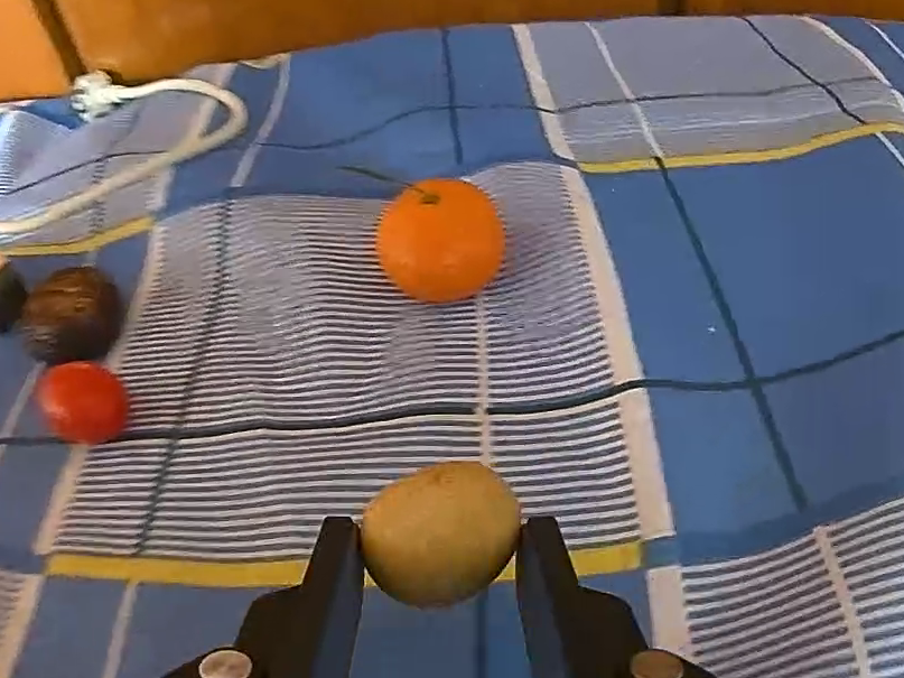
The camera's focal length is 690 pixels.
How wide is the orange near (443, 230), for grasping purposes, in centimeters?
3.9 centimeters

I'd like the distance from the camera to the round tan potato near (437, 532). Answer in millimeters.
110 millimeters

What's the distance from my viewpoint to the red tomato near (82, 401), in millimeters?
193 millimeters

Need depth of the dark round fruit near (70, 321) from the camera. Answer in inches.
8.8 inches

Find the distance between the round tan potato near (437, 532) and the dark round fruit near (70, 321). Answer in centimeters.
17.8 centimeters

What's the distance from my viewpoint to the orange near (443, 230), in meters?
0.203 meters

